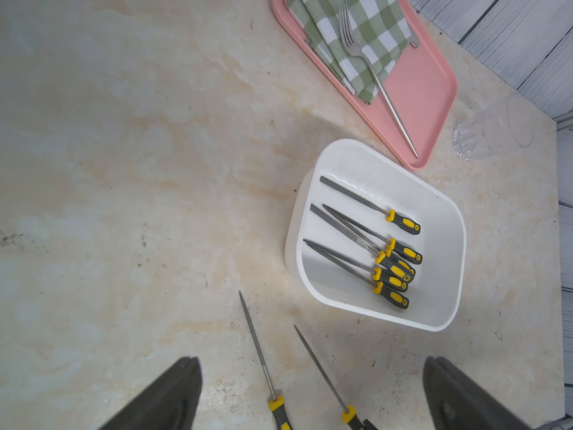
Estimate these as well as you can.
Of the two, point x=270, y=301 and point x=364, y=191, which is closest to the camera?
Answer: point x=270, y=301
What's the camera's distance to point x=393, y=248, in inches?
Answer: 12.8
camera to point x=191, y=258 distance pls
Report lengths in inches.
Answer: 9.6
